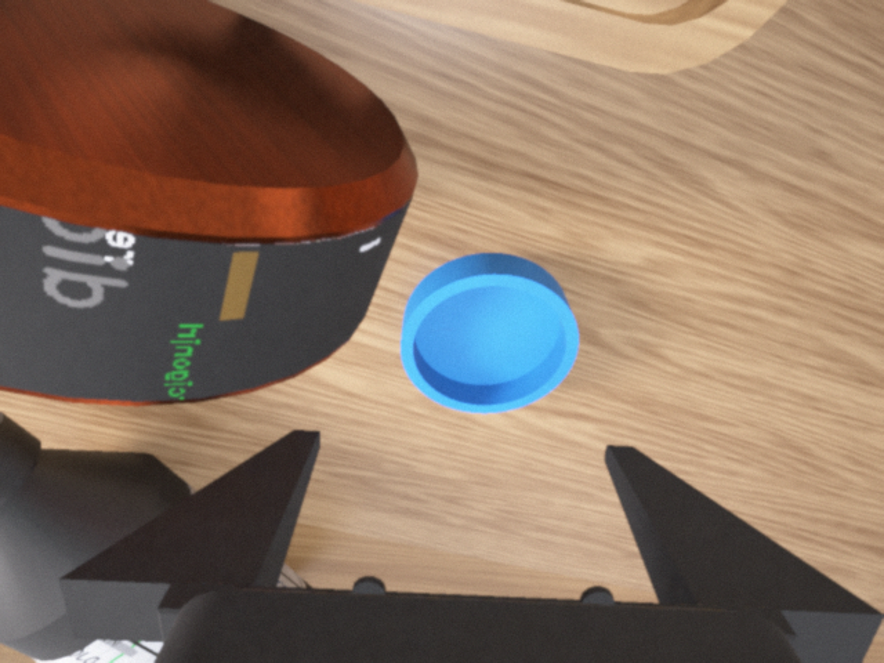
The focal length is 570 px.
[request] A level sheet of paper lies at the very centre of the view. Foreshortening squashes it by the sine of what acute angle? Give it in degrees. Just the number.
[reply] 53
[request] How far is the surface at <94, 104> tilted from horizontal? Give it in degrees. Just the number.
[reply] 90
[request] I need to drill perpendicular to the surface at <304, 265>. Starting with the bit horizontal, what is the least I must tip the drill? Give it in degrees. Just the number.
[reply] 45
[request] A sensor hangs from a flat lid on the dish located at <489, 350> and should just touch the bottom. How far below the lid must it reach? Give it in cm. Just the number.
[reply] 0.9
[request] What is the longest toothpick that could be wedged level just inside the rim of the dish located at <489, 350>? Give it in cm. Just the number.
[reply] 4.3
